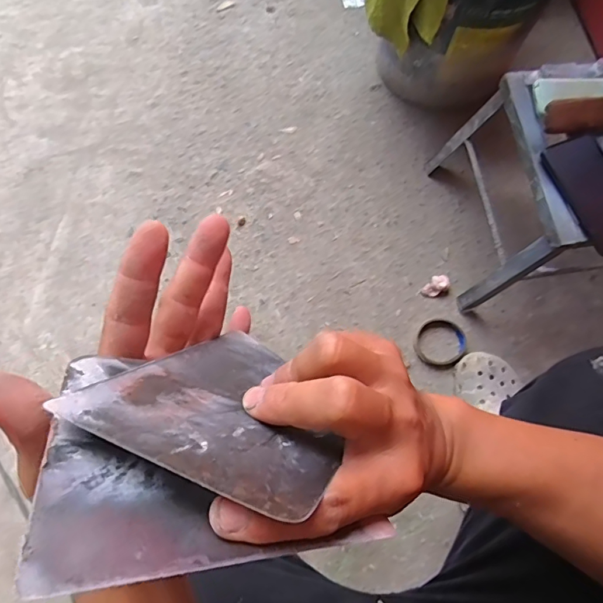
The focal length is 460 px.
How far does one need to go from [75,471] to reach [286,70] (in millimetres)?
961

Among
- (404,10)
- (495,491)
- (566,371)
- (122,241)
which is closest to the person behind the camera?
(495,491)

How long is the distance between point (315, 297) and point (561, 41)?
77.8cm

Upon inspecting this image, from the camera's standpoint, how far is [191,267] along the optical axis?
23.3cm

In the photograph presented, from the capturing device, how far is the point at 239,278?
2.806ft

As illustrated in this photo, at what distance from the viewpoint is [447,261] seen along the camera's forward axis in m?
0.839

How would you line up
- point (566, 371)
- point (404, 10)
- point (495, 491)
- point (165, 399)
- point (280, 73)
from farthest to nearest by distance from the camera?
point (280, 73)
point (404, 10)
point (566, 371)
point (495, 491)
point (165, 399)

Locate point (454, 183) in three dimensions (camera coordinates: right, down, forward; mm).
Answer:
(298, -230, 891)

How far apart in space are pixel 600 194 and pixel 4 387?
0.672 metres

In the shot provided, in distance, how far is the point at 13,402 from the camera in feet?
0.583

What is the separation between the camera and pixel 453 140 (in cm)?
81.7

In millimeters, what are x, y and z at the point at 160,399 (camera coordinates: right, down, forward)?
(-58, 40, 188)

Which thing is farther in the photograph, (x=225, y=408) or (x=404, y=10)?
(x=404, y=10)

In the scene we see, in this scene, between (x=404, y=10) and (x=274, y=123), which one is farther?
(x=274, y=123)

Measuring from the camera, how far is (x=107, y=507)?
0.148m

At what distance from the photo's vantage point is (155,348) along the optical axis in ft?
0.770

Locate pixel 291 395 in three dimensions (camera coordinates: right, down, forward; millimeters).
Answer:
(-4, 39, 191)

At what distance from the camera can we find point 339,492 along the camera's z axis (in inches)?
6.95

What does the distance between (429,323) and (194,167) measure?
53.3 centimetres

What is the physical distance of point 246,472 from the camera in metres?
0.165

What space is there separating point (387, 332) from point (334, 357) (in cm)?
63.4

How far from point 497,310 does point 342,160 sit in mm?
407

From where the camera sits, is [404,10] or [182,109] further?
[182,109]
